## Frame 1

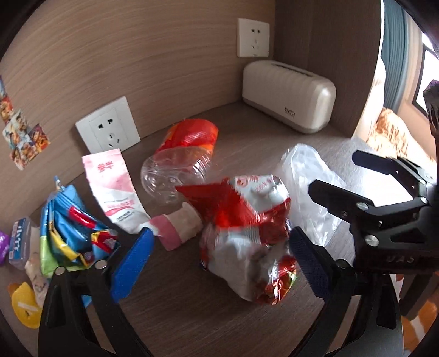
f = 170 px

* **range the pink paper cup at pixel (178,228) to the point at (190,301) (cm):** 6.5
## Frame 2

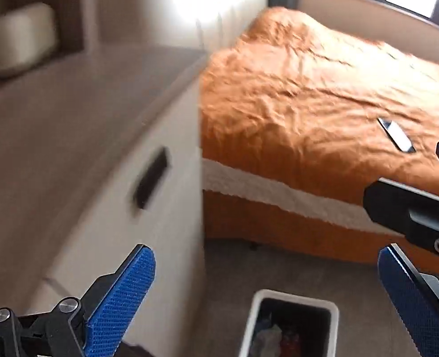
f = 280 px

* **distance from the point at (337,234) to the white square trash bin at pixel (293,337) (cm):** 33.8
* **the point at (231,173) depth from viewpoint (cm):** 69.3
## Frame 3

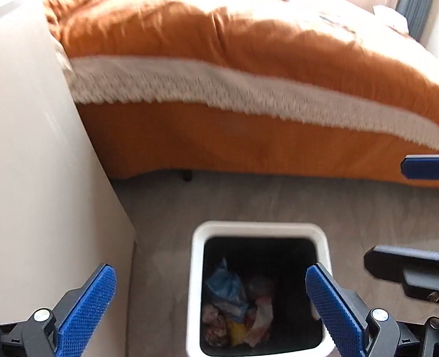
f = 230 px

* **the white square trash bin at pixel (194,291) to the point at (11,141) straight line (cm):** 27.2
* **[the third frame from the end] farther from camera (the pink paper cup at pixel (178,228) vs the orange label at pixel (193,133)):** orange label
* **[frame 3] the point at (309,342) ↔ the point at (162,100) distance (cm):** 49.1
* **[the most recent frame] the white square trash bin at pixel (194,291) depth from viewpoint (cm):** 28.0
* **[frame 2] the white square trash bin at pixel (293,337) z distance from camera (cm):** 68.5
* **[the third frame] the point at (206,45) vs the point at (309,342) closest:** point at (309,342)
